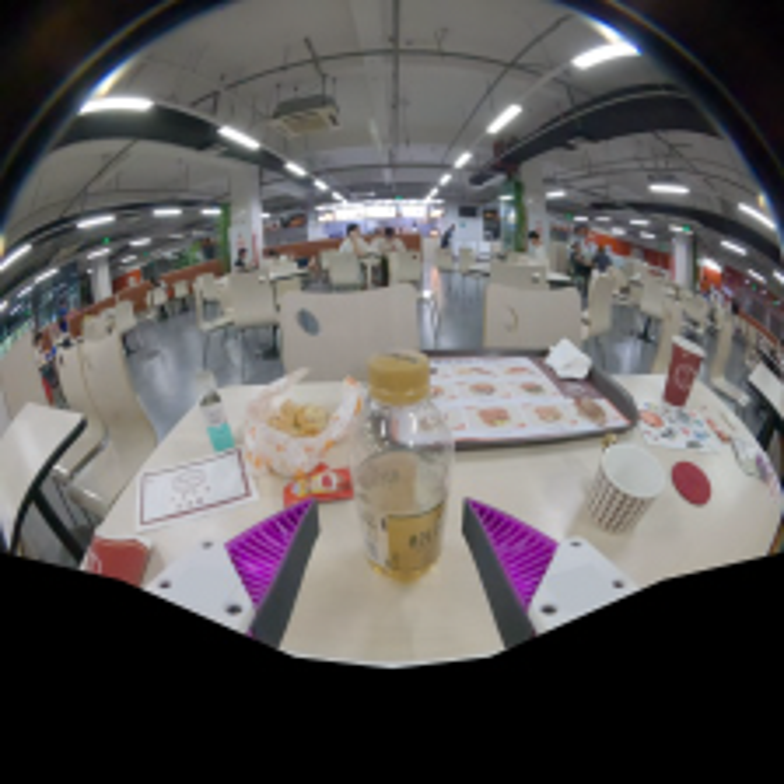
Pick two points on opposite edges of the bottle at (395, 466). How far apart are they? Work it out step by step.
Physical size: about 4.6 cm
Opposite edges: (363, 462), (450, 473)
Size in the image = sqrt((450 - 363)^2 + (473 - 462)^2) = 88 px
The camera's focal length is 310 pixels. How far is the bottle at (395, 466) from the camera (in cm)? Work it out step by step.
Depth = focal length * physical size / size in the image = 310 * 4.6 / 88 = 16.2 cm
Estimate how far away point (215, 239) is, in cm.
557.8
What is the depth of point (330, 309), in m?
0.722
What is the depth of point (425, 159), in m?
5.423
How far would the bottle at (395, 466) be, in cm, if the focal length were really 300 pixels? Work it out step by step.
Depth = focal length * physical size / size in the image = 300 * 4.6 / 88 = 15.7 cm
